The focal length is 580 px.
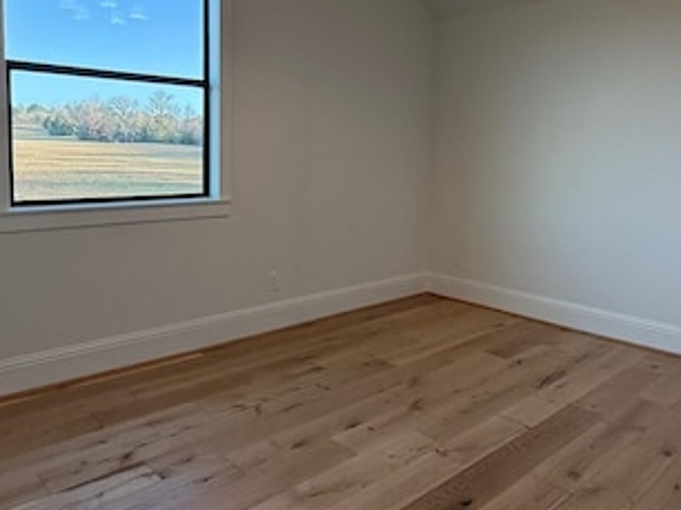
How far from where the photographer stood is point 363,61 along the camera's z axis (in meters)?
4.40

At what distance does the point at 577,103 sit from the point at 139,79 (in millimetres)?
3010

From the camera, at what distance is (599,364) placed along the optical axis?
11.9 ft

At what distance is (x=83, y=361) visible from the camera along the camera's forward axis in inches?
130

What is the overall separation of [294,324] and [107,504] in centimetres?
214

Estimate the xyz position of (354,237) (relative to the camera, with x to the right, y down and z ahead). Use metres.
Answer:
(0.13, -0.17, 4.64)

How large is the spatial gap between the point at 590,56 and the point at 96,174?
11.1 ft

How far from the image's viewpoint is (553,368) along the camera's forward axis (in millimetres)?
3543

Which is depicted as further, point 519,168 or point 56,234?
point 519,168

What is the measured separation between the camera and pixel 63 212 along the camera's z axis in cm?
311

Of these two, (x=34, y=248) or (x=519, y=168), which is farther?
(x=519, y=168)

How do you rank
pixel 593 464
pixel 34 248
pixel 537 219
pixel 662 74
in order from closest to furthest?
pixel 593 464
pixel 34 248
pixel 662 74
pixel 537 219

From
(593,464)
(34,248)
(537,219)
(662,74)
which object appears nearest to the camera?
(593,464)

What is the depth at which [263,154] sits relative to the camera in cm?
393

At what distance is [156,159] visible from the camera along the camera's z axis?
3.55 meters

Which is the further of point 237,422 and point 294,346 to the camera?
point 294,346

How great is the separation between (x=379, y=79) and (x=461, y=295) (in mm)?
1965

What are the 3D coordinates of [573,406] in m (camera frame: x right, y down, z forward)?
(1.20, 0.75, 3.04)

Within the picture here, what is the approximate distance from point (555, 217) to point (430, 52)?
181 cm

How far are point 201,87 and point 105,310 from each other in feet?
4.75

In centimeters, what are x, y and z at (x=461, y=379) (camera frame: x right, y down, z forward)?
(69, 68, 338)

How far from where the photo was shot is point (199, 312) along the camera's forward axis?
3.77m

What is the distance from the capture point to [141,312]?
138 inches
